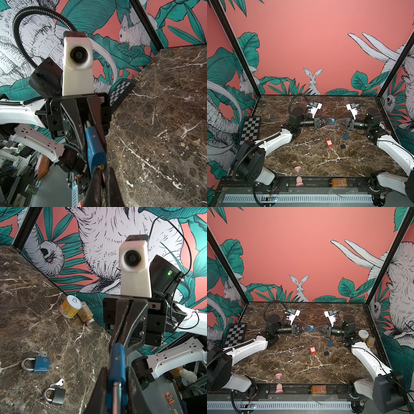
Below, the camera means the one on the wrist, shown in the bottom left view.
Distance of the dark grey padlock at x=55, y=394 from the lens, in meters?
Roughly 0.29 meters.
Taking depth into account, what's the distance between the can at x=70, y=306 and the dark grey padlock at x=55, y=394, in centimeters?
Looks like 28 centimeters.
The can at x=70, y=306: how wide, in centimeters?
Around 7 centimeters, I'd say.
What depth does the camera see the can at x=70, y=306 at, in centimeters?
The depth is 48 centimeters.
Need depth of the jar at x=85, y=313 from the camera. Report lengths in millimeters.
Close to 550 millimeters.
